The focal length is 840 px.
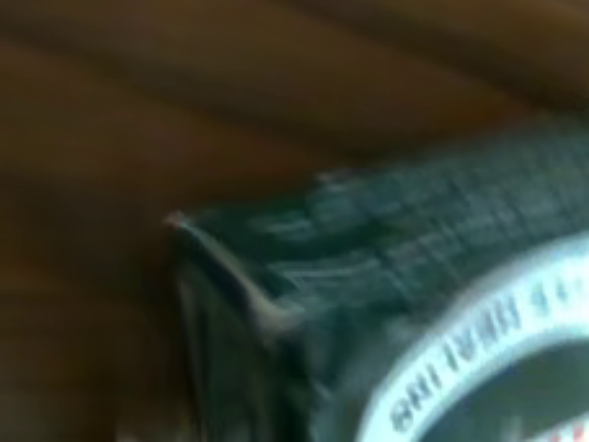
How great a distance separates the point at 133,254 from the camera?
3.61 inches

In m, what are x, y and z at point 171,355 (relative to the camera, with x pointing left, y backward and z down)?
(0.015, -0.098, 0.016)

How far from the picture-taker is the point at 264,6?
0.296 feet

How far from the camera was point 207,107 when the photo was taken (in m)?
0.090

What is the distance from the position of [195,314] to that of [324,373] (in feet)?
0.063

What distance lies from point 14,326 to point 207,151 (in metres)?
0.029

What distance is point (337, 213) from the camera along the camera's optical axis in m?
0.095

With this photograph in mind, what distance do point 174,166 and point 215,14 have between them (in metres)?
0.017

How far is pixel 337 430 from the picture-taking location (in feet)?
0.261

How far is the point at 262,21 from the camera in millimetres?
91

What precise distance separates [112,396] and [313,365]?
0.029 m

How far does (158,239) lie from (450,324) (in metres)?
0.032

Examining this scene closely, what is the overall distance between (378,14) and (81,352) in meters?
0.051

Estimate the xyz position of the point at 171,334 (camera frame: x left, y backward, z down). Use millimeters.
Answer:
(15, -97, 13)

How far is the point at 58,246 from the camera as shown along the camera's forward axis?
0.087 metres

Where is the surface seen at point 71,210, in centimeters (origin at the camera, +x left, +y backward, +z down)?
(2.4, -8.7, -0.1)

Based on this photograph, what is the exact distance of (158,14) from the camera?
0.278 feet

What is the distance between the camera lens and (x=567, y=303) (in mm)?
92
